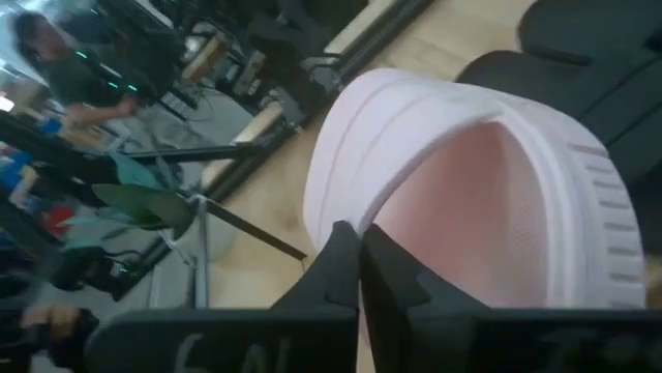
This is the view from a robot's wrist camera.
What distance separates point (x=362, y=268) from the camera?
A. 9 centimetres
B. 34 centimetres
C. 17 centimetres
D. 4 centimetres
A.
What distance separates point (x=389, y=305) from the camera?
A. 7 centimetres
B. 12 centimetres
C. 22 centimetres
A.
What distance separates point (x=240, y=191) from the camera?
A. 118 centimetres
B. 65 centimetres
B.
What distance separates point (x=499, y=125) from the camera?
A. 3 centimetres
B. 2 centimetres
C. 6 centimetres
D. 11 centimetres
D.
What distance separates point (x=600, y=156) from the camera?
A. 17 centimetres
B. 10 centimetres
B.
